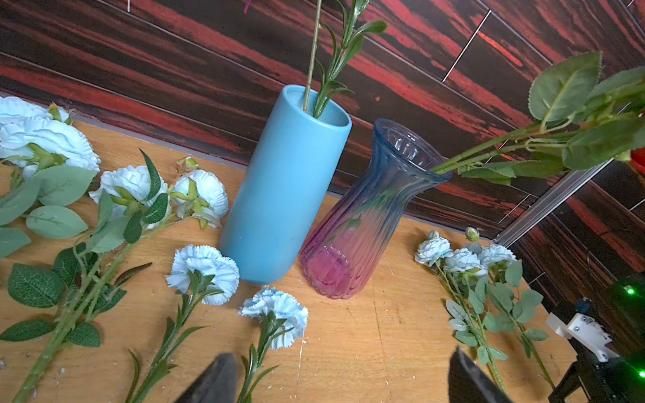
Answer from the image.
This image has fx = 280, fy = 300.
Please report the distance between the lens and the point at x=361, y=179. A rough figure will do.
approximately 319 millimetres
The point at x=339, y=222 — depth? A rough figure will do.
approximately 337 millimetres
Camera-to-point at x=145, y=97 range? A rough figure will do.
approximately 424 millimetres
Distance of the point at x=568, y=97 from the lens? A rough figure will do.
approximately 176 millimetres
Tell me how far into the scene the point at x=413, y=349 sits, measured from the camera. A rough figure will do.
approximately 385 millimetres
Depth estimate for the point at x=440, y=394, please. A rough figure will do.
approximately 353 millimetres
